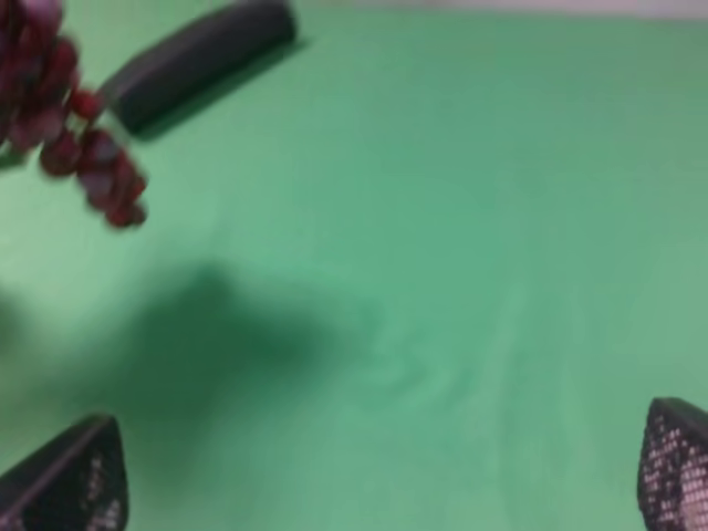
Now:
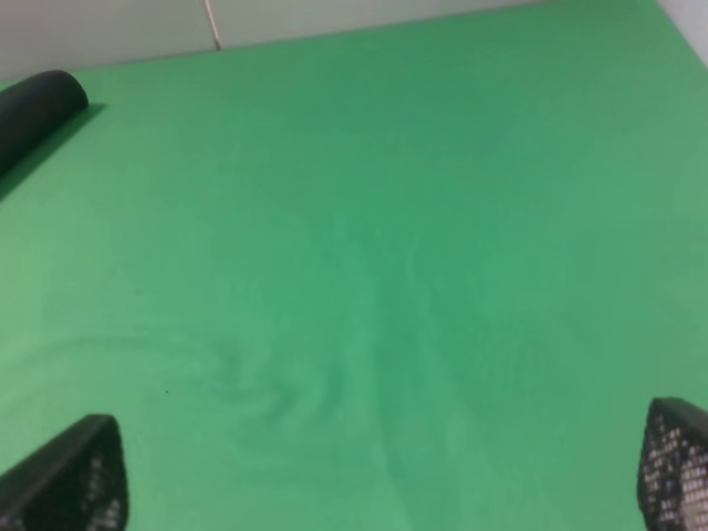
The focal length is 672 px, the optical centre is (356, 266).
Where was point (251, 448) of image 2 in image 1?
[373, 420]
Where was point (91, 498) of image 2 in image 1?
on the gripper
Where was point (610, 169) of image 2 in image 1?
out of view
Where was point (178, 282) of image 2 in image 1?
[340, 235]
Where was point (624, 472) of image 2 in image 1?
out of view
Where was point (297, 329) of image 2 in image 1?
[445, 315]
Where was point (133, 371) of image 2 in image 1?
[279, 309]
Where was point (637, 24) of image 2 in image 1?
out of view
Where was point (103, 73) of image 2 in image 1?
[317, 9]
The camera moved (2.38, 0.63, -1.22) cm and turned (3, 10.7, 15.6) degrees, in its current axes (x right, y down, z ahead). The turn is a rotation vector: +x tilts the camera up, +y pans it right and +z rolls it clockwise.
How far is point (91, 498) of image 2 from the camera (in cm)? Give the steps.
Match in image 1: it moves with the camera, so can't triangulate
Depth by eye ~ 10.5 cm
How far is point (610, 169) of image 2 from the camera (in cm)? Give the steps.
Match in image 1: out of view, so can't triangulate
Depth by eye ~ 48.1 cm
